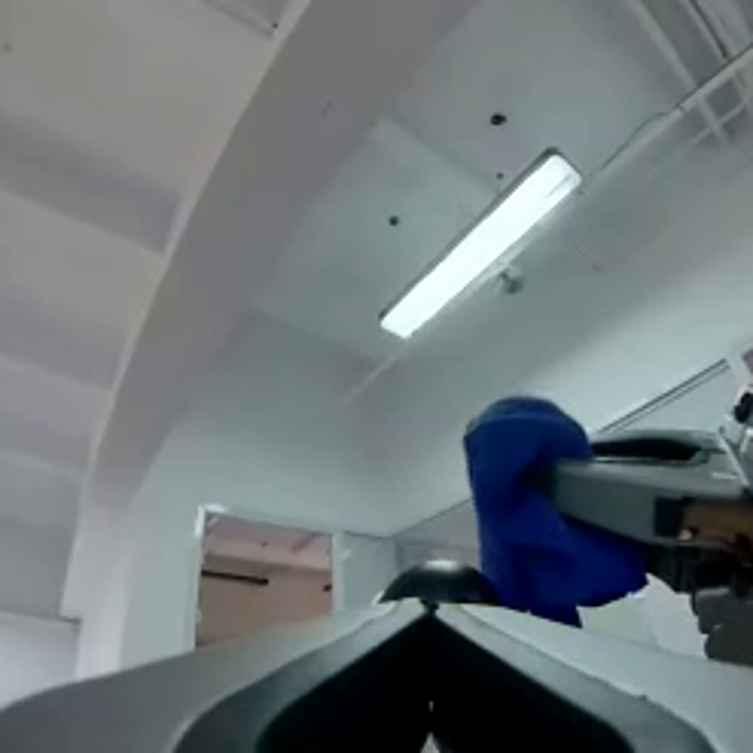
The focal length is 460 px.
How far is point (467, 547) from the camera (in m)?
3.09
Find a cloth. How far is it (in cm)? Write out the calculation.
Position in the image: (535, 501)
Edges: (488, 408), (582, 607)
Size in the image = √((582 - 488)² + (607 - 408)²) = 220 px
Real size ≈ 11.4 cm
Distance from the camera = focal length × real size / size in the image = 460 × 11.4 / 220 = 23.8 cm
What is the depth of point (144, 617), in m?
2.04
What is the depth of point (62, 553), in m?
3.71
